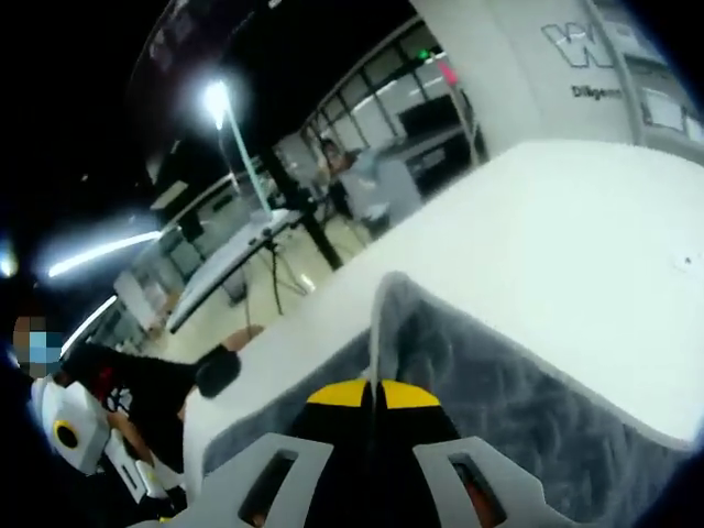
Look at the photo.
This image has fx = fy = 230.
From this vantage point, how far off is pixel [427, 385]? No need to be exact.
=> Roughly 6 in from the viewpoint.
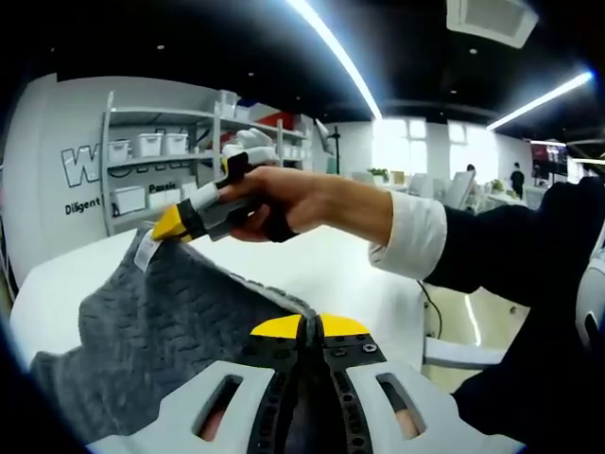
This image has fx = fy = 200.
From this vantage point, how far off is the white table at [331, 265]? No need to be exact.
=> Roughly 17 in from the viewpoint.
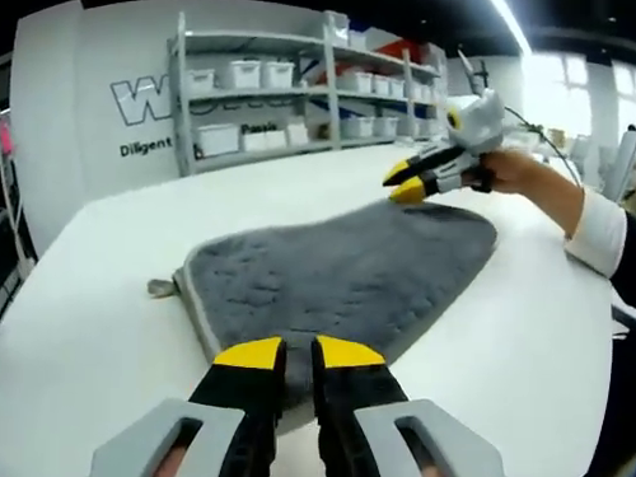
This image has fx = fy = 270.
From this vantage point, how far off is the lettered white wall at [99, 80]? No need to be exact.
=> Roughly 59 in from the viewpoint.
